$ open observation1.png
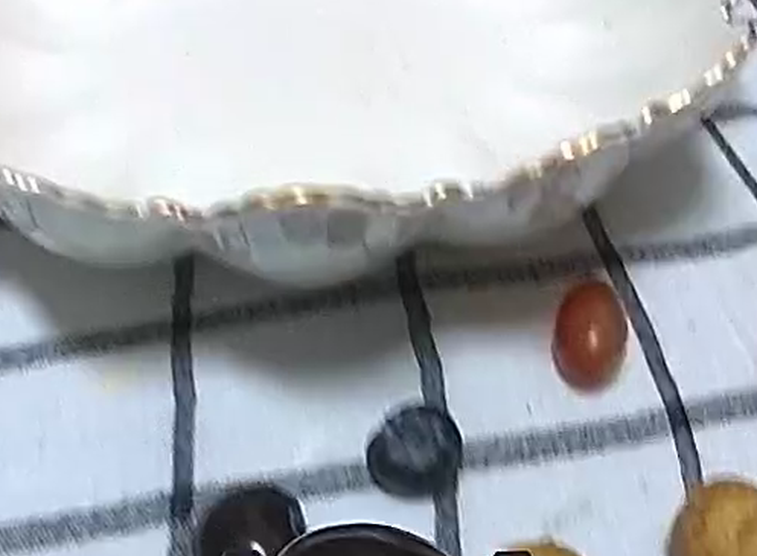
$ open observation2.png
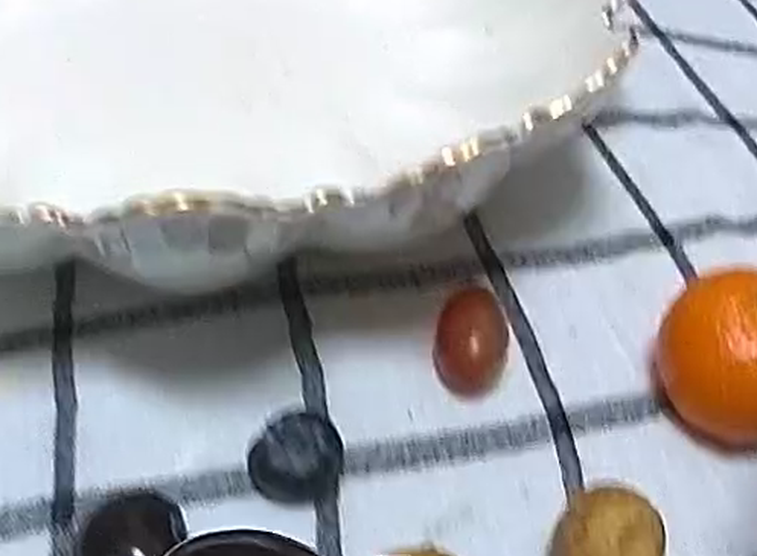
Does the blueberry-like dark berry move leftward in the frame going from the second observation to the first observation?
no
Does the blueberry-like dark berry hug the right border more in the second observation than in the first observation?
no
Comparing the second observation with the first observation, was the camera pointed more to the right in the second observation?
yes
